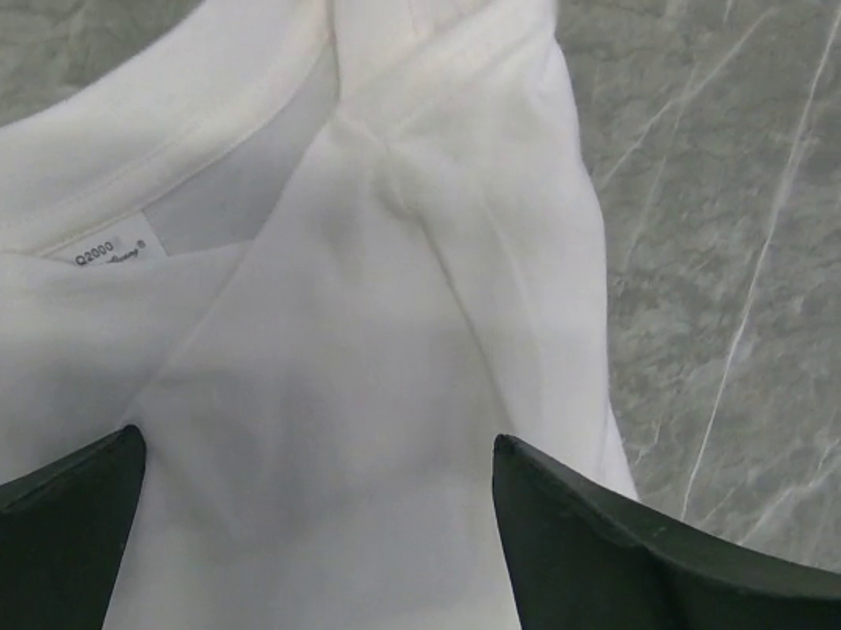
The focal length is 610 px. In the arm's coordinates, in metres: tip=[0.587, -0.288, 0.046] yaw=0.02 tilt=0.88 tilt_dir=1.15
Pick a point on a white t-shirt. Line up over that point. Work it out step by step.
White t-shirt: at (360, 291)
Going straight down, the gripper lands at: (281, 429)
Gap right in the image ≈ 0.023 m
Gap up in the image ≈ 0.038 m
Image right, in the arm's axes = (cos(yaw), sin(yaw)) = (cos(0.02), sin(0.02)) = (1.000, 0.020)
Image up, in the arm's axes = (-sin(yaw), cos(yaw)) = (-0.020, 1.000)
Move = gap right × image right + gap up × image up = 0.023 × (1.000, 0.020) + 0.038 × (-0.020, 1.000) = (0.022, 0.038) m
New position = tip + move = (0.587, -0.288) + (0.022, 0.038) = (0.609, -0.250) m
Distance to move = √(0.022² + 0.038²) = 0.044 m
Lined up before moving (within 0.02 m)? 0.044 ≥ 0.02, so no
